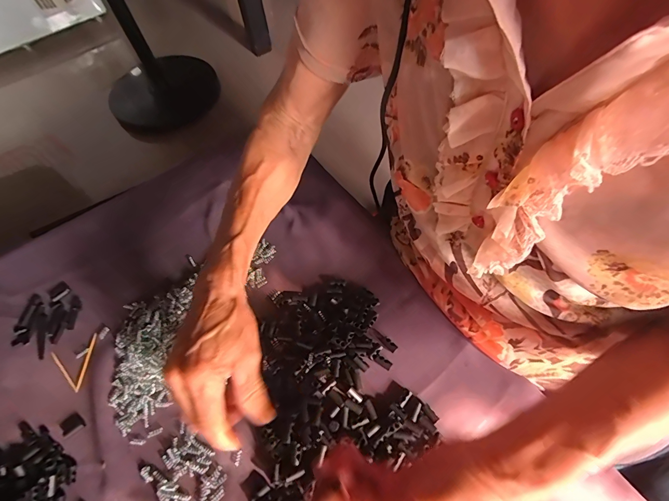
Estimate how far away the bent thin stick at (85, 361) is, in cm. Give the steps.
Edges: (50, 355), (98, 334)
Physical size ≈ 5.8 cm
Size in pixels = sqrt((98 - 50)^2 + (355 - 334)^2) = 52 px
Focal length ≈ 350 px
Distance = focal length * physical size / size in pixels = 350 * 5.8 / 52 = 39.0 cm
